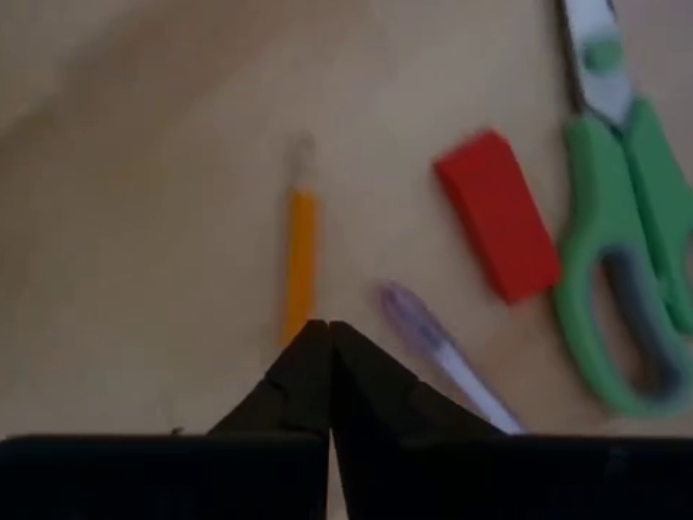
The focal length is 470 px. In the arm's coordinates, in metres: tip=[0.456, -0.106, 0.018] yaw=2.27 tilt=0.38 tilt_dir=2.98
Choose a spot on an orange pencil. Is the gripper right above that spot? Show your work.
Orange pencil: at (301, 262)
Where the gripper would land: (304, 328)
Gap right in the image ≈ -0.002 m
Gap up in the image ≈ 0.018 m
Image right, in the arm's axes = (cos(yaw), sin(yaw)) = (cos(2.27), sin(2.27)) = (-0.644, 0.765)
Image up, in the arm's axes = (-sin(yaw), cos(yaw)) = (-0.765, -0.644)
Move = gap right · image right + gap up · image up = -0.002 · (-0.644, 0.765) + 0.018 · (-0.765, -0.644) = (-0.012, -0.013) m
New position = tip + move = (0.456, -0.106) + (-0.012, -0.013) = (0.444, -0.119) m
Length of the move = √((-0.012)² + (-0.013)²) = 0.018 m
Lined up (within 0.02 m)? 0.018 < 0.02, so yes
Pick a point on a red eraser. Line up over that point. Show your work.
Red eraser: at (497, 214)
Where the gripper would land: (304, 328)
Gap right in the image ≈ 0.056 m
Gap up in the image ≈ 0.031 m
Image right, in the arm's axes = (cos(yaw), sin(yaw)) = (cos(2.27), sin(2.27)) = (-0.644, 0.765)
Image up, in the arm's axes = (-sin(yaw), cos(yaw)) = (-0.765, -0.644)
Move = gap right · image right + gap up · image up = 0.056 · (-0.644, 0.765) + 0.031 · (-0.765, -0.644) = (-0.060, 0.023) m
New position = tip + move = (0.456, -0.106) + (-0.060, 0.023) = (0.396, -0.083) m
Length of the move = √((-0.060)² + 0.023²) = 0.064 m
Lined up already (within 0.02 m)? 0.064 ≥ 0.02, so no
